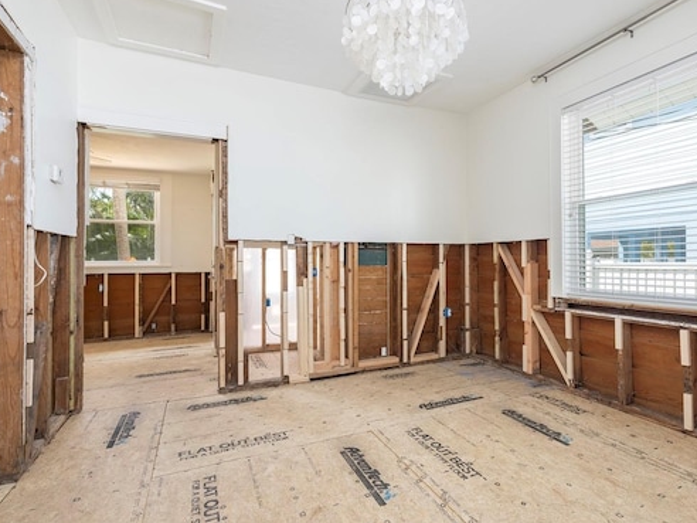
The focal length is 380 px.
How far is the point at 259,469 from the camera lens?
2277mm

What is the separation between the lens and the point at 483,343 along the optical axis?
4609 millimetres

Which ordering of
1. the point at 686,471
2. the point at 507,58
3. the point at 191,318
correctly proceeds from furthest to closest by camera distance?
the point at 191,318
the point at 507,58
the point at 686,471

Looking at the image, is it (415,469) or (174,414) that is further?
(174,414)

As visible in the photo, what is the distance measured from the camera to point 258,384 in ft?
12.6

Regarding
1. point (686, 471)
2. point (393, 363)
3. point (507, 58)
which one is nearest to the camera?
point (686, 471)

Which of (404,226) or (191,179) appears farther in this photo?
(191,179)

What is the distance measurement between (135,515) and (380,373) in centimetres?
260

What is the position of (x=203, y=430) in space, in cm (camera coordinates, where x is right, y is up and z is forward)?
(-102, -121, 288)

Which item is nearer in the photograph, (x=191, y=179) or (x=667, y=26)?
(x=667, y=26)

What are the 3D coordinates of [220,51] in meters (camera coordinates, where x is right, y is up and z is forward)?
(-1.11, 1.85, 3.51)

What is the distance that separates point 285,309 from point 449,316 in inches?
81.0

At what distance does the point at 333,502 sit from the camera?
193cm

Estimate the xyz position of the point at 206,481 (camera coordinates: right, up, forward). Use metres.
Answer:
(-0.77, -1.20, 2.20)

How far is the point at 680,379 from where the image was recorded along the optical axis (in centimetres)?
254

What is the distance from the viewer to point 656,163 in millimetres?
2658

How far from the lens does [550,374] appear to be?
368 centimetres

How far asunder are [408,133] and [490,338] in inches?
104

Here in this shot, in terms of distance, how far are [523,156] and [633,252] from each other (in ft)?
4.99

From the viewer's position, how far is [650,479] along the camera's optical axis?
1.94 meters

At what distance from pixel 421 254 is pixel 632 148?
240cm

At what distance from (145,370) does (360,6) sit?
4329 millimetres

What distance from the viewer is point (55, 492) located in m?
2.18
